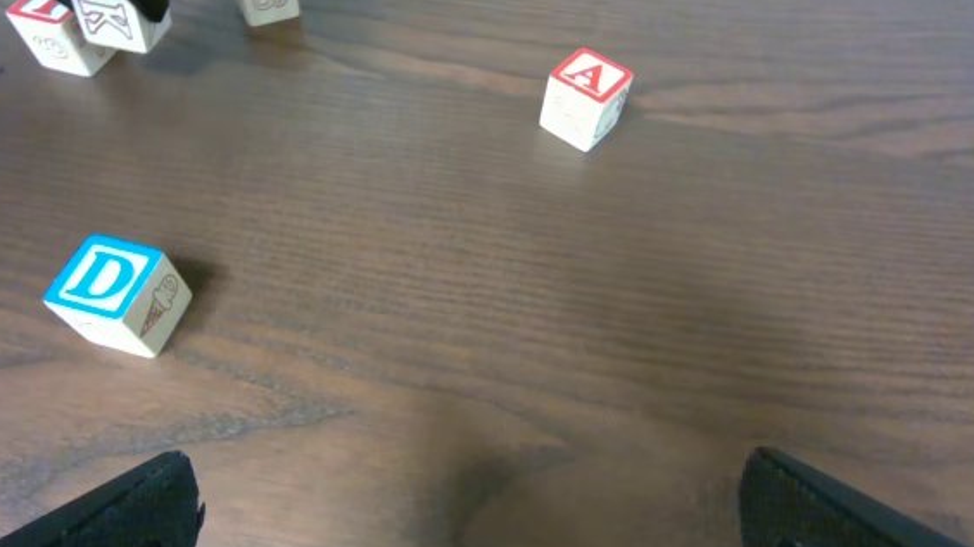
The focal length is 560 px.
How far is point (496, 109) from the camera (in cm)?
28.9
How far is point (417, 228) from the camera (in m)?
0.247
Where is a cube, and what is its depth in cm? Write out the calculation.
Position in the image: (116, 294)
Opposite edges: (89, 339), (157, 249)
Size in the image = √((157 - 89)² + (339 - 249)²) = 113 px
Real size ≈ 4.1 cm
Distance from the camera = focal length · real size / size in the image = 560 · 4.1 / 113 = 20.3 cm
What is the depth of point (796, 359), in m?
0.223
